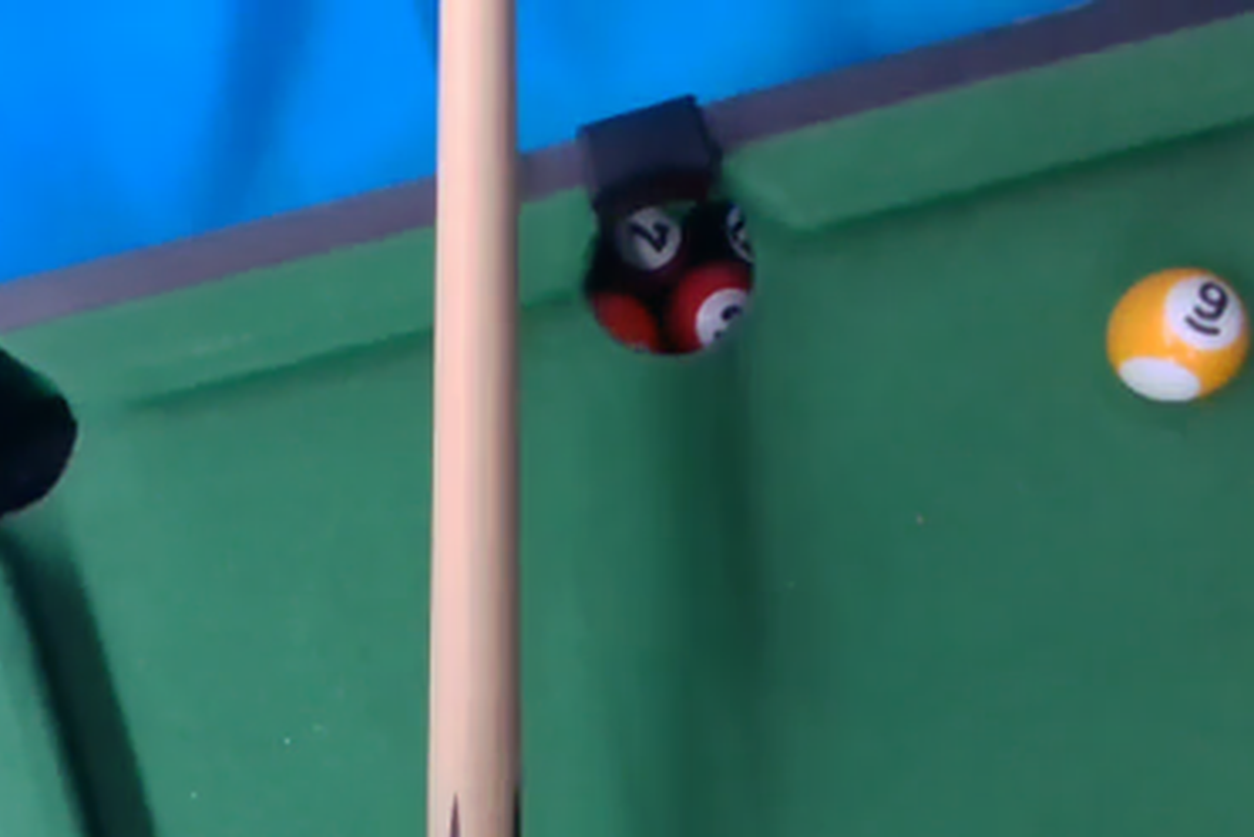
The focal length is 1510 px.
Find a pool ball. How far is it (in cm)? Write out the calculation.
Location: (1178, 324)
Endpoints: (1178, 270), (1178, 401)
Span in the image = 401 - 270 = 131 px
Actual span ≈ 2.5 cm
Distance from the camera = focal length * actual span / span in the image = 1510 * 2.5 / 131 = 28.8 cm
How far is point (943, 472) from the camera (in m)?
0.317
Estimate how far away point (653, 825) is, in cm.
32.8
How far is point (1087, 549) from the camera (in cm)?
31.8
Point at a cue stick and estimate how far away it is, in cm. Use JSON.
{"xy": [482, 418], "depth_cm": 19.6}
